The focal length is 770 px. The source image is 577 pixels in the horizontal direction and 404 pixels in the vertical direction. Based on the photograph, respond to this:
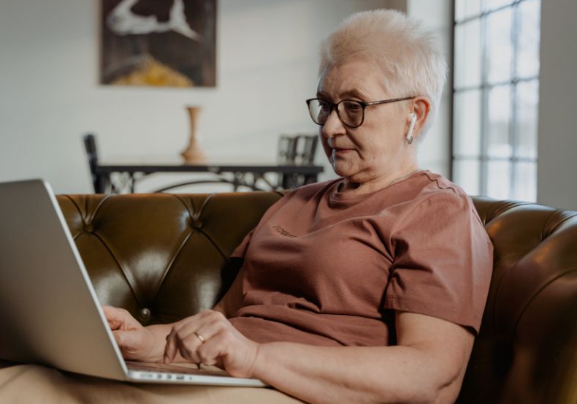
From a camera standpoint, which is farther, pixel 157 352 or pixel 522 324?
pixel 157 352

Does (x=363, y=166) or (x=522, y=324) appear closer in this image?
(x=522, y=324)

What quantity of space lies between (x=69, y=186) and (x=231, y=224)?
5.33 m

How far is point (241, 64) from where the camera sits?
271 inches

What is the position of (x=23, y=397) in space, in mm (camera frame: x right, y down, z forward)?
(-369, 272, 1078)

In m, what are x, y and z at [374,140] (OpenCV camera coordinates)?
(0.16, -0.12, 1.47)

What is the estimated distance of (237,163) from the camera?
4.39 metres

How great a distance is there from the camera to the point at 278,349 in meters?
1.12

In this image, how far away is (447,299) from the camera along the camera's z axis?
1.17 metres

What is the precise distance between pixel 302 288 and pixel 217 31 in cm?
579

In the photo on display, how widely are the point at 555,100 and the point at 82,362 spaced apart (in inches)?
136

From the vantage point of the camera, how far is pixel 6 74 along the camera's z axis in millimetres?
6617

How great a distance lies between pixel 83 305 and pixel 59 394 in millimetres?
228

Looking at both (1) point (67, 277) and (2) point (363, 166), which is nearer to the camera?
(1) point (67, 277)

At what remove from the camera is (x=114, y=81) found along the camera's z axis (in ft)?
22.2

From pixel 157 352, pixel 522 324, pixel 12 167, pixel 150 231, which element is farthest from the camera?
pixel 12 167

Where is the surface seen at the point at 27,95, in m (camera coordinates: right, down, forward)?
(-2.25, -0.92, 6.66)

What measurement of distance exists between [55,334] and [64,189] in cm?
596

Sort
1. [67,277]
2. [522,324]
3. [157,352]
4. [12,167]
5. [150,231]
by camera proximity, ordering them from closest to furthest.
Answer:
[67,277], [522,324], [157,352], [150,231], [12,167]

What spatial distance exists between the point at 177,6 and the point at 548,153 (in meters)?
3.94

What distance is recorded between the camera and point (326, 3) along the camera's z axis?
22.9 ft

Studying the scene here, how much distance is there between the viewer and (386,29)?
1459mm

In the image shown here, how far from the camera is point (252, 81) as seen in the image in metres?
6.91
